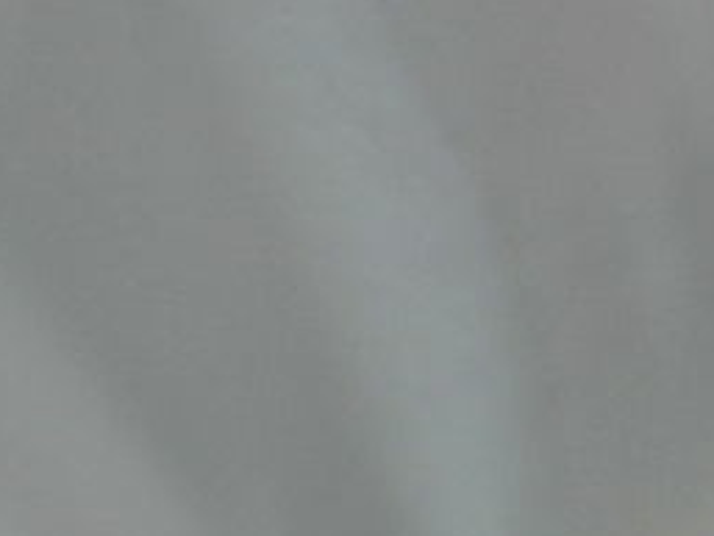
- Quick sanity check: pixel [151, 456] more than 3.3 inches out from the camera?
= Yep
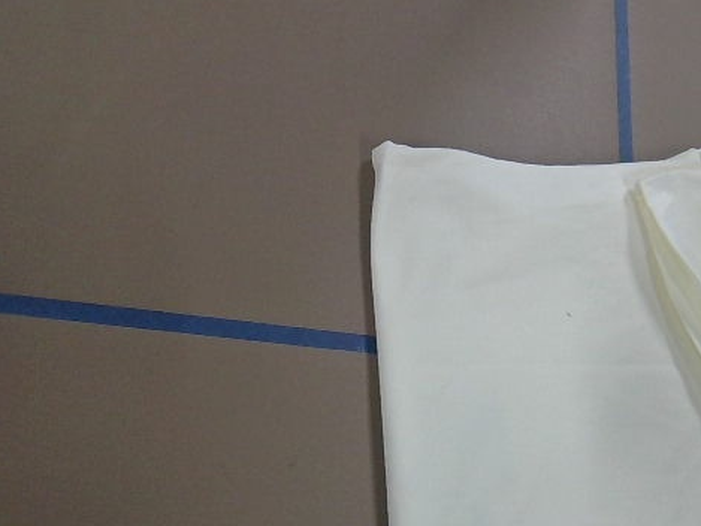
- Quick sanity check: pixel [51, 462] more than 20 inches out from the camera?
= Nope
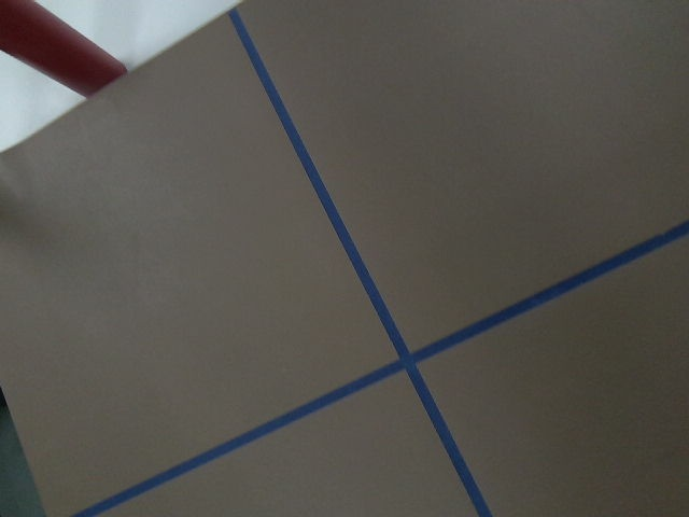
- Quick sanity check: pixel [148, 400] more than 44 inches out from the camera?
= Nope
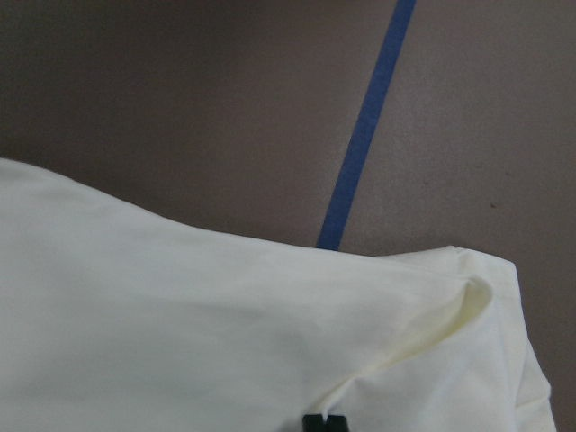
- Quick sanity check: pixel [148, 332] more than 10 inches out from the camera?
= Nope
